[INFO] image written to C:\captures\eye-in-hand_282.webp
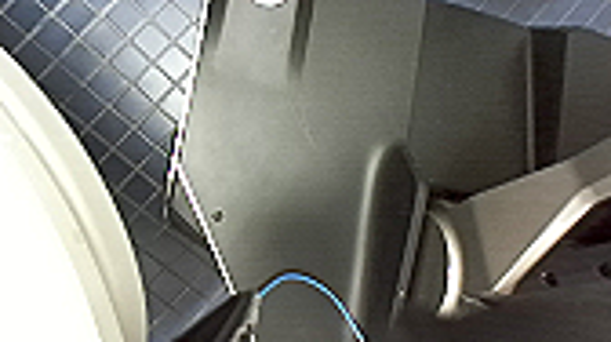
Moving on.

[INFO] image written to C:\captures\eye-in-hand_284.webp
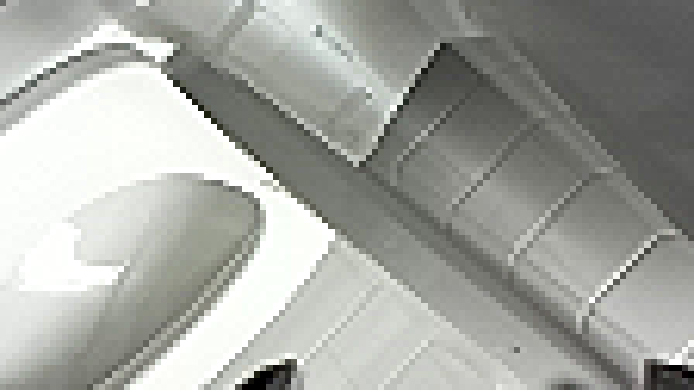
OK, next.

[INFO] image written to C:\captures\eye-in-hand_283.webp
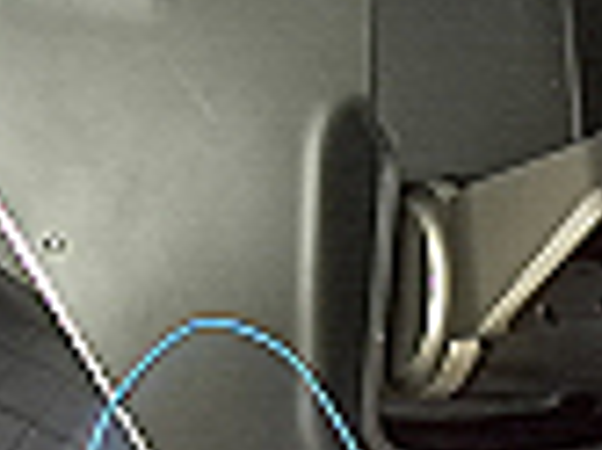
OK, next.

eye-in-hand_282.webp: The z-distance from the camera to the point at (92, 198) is 185 mm.
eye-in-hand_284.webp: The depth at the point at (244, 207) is 494 mm.
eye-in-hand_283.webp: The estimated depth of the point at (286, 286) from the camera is 395 mm.
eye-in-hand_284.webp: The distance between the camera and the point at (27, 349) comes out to 501 mm.
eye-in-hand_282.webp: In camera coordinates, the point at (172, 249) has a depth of 609 mm.
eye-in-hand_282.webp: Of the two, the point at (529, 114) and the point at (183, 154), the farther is the point at (529, 114).
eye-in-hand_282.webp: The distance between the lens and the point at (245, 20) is 320 mm.
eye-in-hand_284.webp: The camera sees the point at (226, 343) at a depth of 583 mm.
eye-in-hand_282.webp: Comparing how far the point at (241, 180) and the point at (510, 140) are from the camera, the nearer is the point at (241, 180).
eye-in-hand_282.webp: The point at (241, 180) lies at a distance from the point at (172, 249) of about 371 mm.
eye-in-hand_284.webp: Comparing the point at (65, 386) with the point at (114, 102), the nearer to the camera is the point at (114, 102).
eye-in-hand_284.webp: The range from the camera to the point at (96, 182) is 339 mm.
